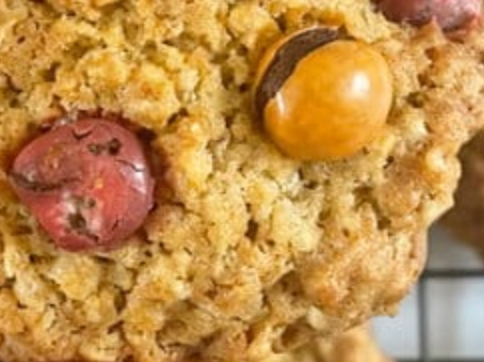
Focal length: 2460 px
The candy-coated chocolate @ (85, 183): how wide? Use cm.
around 1.3cm
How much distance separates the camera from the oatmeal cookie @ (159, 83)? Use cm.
around 22.8cm
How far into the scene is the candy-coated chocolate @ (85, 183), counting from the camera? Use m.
around 0.225m
